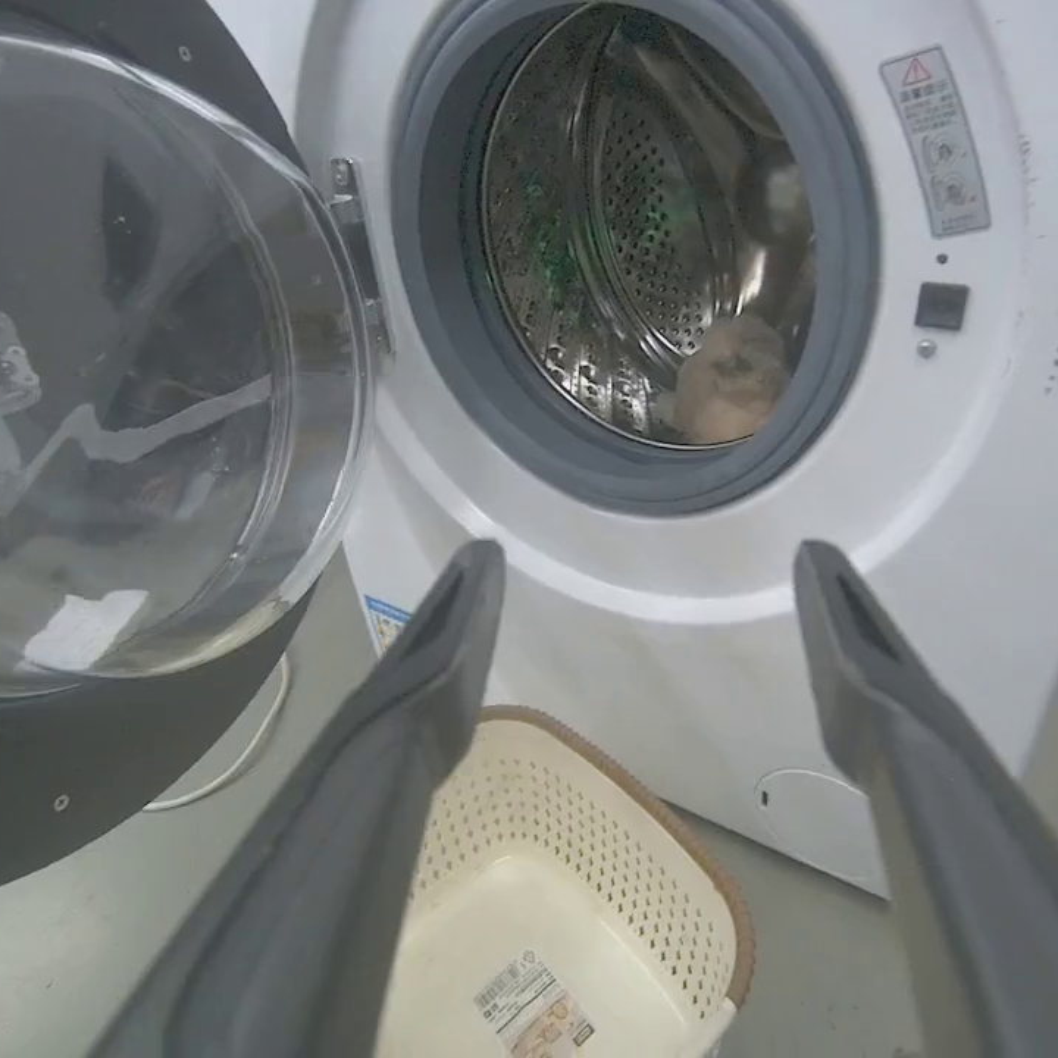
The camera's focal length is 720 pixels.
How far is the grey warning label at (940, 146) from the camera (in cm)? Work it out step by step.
True span ≈ 8.1 cm
Edges: (911, 54), (967, 232)
Span in pixels = √((967 − 911)² + (232 − 54)²) = 187 px
Distance from the camera = focal length × true span / span in pixels = 720 × 8.1 / 187 = 31.2 cm
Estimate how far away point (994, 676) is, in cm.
41.3
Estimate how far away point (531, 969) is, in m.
0.550
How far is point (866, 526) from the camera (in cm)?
42.7
